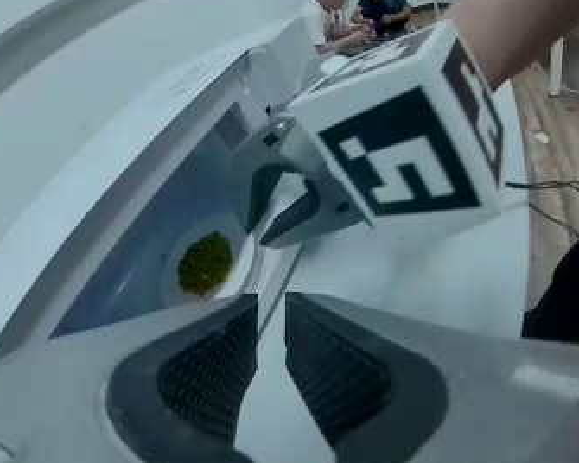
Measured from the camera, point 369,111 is 0.085 metres away.
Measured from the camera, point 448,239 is 0.289 metres away.
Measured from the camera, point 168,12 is 1.015 metres away.
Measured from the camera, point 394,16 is 1.756 metres away.
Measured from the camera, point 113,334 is 0.074 metres away.
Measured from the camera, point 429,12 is 2.173 metres away.
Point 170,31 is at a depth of 1.063 metres.
